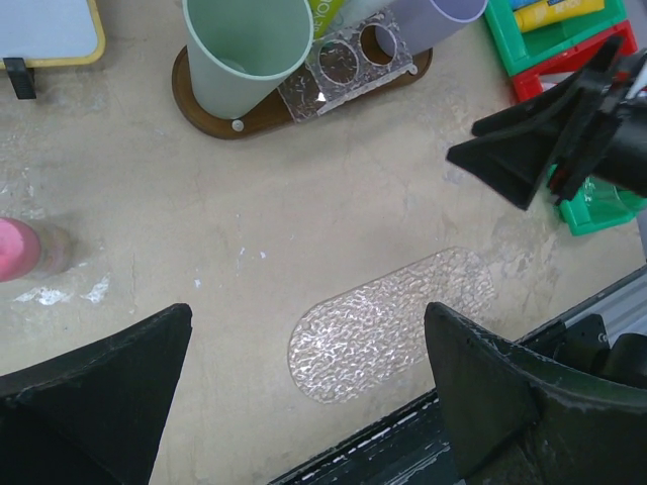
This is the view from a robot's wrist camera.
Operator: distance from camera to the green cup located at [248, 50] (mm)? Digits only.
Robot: 353
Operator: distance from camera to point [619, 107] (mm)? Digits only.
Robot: 230
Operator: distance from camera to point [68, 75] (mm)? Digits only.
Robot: 350
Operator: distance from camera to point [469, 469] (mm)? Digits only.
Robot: 102
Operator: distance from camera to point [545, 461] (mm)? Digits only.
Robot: 68
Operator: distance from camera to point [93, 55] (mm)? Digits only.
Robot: 335
